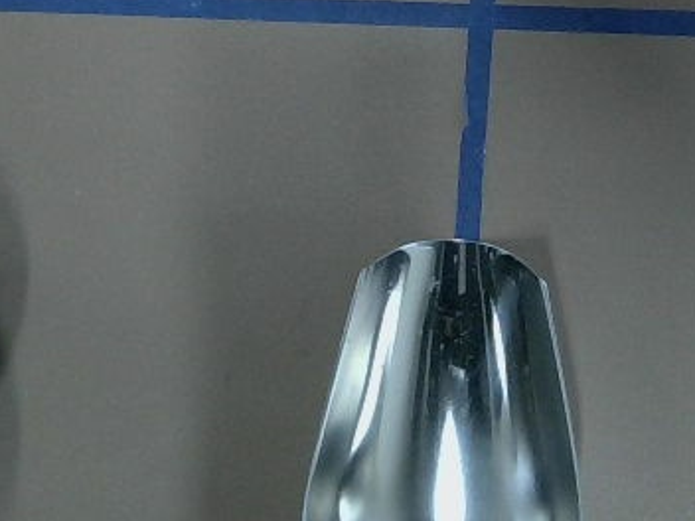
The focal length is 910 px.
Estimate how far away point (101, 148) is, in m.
0.379
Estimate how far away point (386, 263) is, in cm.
35.2
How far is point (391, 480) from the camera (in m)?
0.330
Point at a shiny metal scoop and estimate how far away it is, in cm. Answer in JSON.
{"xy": [443, 502], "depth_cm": 32.8}
